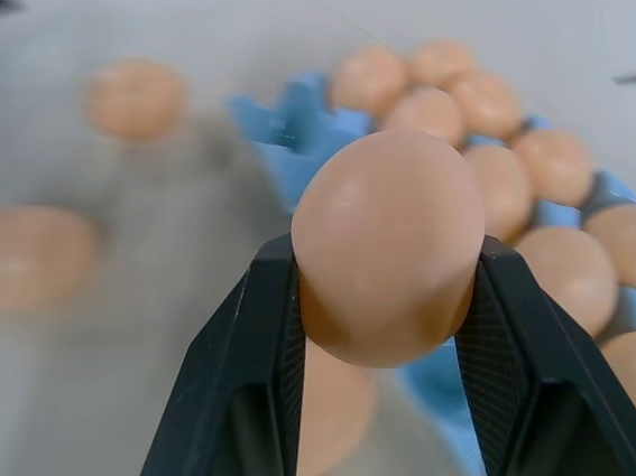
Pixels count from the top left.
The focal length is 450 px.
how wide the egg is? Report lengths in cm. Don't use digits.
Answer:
Three centimetres.
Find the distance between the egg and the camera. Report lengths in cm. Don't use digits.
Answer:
Seven centimetres.
